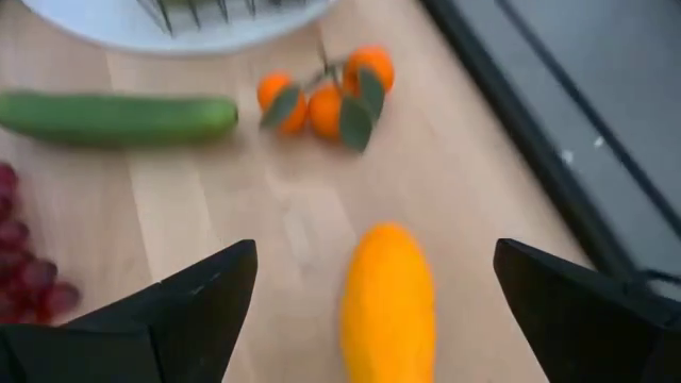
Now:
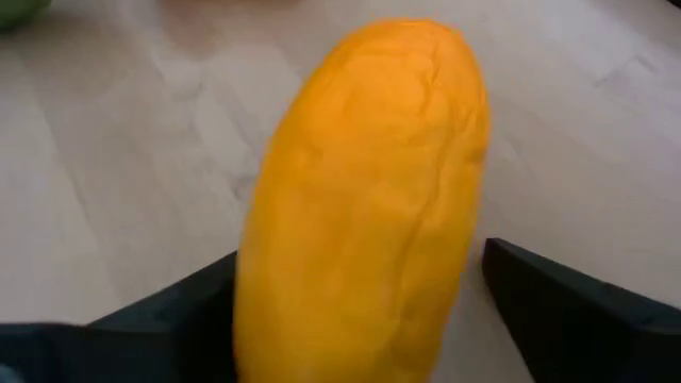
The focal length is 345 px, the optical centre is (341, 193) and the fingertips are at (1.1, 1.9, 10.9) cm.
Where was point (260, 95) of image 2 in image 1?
[321, 217]
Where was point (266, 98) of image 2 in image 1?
[324, 220]
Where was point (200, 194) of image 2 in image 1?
[283, 273]
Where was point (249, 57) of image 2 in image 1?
[318, 190]
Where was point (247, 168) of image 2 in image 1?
[309, 261]
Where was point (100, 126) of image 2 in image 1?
[235, 217]
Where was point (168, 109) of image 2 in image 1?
[271, 213]
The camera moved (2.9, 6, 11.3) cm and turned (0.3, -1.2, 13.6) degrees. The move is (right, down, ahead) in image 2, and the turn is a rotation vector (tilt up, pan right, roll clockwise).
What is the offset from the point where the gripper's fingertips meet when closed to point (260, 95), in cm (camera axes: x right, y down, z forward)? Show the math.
Same point in image 1: (321, 217)
Lens distortion: small
Without the rotation = (321, 217) rotated by (-0.3, 1.2, -13.6) degrees = (335, 222)
Disparity in y = 222 - 95 = 127 px
Pixels from centre = 222 - 193 = 29 px
Depth = (focal length × move down - pixels from centre × move ahead) / disparity = (345 × 6 - 29 × 11.3) / 127 = (2070 - 327.7) / 127 = 1742.3 / 127 = 13.7 cm
Right of the camera = (x - centre x) × depth / focal length = (260 - 341) × 13.7 / 345 = -3.2 cm
Down from the camera = (y - centre y) × depth / focal length = (95 - 193) × 13.7 / 345 = -3.9 cm
Offset = (right, down, depth) - fingertips = (-3.2, -3.9, 13.7) - (1.1, 1.9, 10.9) = (-4.3, -5.8, 2.8) cm
Between the fingers? no
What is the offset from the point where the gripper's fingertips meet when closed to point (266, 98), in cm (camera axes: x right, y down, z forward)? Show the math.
Same point in image 1: (324, 220)
Lens distortion: small
Without the rotation = (324, 220) rotated by (-0.3, 1.2, -13.6) degrees = (338, 224)
Disparity in y = 224 - 98 = 126 px
Pixels from centre = 224 - 193 = 31 px
Depth = (focal length × move down - pixels from centre × move ahead) / disparity = (345 × 6 - 31 × 11.3) / 126 = (2070 - 350.3) / 126 = 1719.7 / 126 = 13.6 cm
Right of the camera = (x - centre x) × depth / focal length = (266 - 341) × 13.6 / 345 = -3.0 cm
Down from the camera = (y - centre y) × depth / focal length = (98 - 193) × 13.6 / 345 = -3.7 cm
Offset = (right, down, depth) - fingertips = (-3.0, -3.7, 13.6) - (1.1, 1.9, 10.9) = (-4.1, -5.6, 2.7) cm
Between the fingers? no
